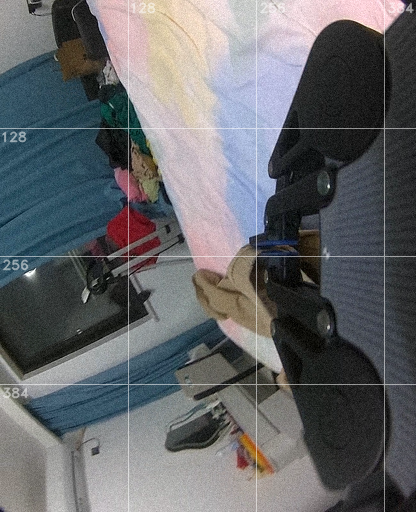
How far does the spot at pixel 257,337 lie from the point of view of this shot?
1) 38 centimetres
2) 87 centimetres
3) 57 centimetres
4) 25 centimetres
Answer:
3) 57 centimetres
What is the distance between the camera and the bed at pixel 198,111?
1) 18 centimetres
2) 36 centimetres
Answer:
2) 36 centimetres
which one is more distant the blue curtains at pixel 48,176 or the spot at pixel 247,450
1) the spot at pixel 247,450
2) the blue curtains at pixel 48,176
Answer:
2) the blue curtains at pixel 48,176
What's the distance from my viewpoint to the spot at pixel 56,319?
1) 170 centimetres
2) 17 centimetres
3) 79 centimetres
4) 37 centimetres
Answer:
1) 170 centimetres
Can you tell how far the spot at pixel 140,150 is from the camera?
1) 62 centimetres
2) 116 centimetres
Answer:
2) 116 centimetres
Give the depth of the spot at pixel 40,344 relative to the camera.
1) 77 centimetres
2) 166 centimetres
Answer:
2) 166 centimetres
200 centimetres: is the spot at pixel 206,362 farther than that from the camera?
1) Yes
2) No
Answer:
2) No
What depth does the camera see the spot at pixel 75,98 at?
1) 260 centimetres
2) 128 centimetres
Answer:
2) 128 centimetres
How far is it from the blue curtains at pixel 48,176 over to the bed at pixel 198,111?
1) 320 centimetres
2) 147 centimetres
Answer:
2) 147 centimetres
